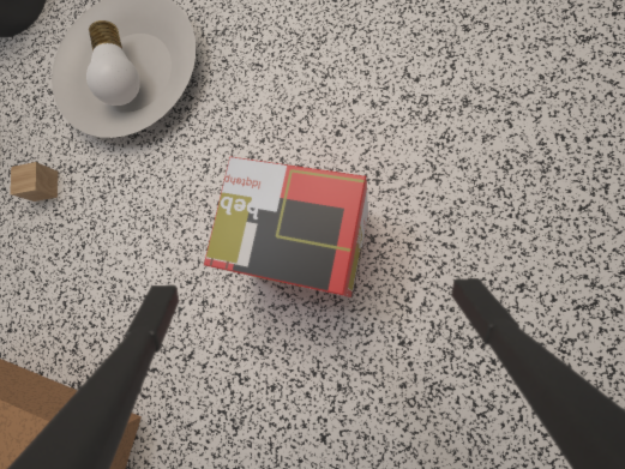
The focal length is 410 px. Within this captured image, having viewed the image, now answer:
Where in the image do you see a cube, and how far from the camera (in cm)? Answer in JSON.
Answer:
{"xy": [34, 181], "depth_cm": 34.6}

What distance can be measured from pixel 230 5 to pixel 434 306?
0.323 m

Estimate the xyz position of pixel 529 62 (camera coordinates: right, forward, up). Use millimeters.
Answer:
(168, 326, 134)

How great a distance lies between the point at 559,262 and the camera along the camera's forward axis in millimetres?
300

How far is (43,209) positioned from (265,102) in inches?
9.14

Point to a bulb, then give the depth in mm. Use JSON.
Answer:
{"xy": [110, 66], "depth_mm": 329}

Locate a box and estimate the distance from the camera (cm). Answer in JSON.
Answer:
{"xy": [290, 224], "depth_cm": 23.1}

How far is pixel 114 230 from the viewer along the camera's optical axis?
0.355 m

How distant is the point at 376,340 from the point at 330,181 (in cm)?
13.8

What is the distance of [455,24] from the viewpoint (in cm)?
34.0

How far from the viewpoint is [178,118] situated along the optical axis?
36.5 centimetres

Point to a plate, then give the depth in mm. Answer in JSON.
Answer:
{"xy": [145, 44], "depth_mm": 378}

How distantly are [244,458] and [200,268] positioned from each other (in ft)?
0.492

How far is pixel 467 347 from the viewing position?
11.79 inches

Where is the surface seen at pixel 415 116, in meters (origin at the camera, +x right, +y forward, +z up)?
(0.082, 0.333, 0.095)

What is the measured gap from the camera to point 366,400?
0.303 meters

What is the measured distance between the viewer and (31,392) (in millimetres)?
305

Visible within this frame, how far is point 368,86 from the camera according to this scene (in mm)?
343
